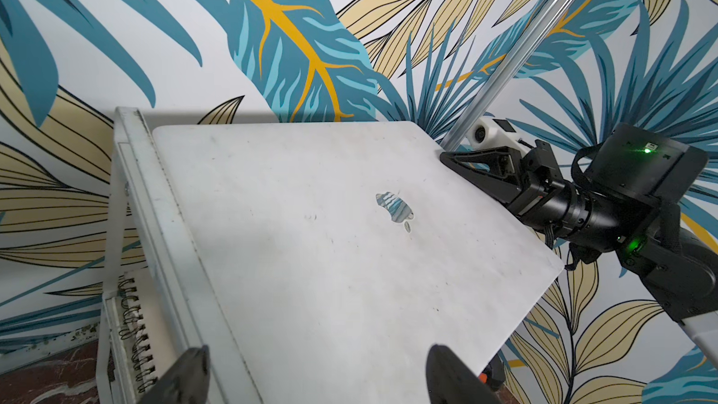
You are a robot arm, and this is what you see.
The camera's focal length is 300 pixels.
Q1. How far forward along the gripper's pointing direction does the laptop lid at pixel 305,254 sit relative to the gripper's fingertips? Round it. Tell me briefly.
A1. Something like 0.08 m.

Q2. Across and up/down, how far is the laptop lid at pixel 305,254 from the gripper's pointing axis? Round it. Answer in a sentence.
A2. Move the gripper 0.01 m to the left and 0.03 m down.

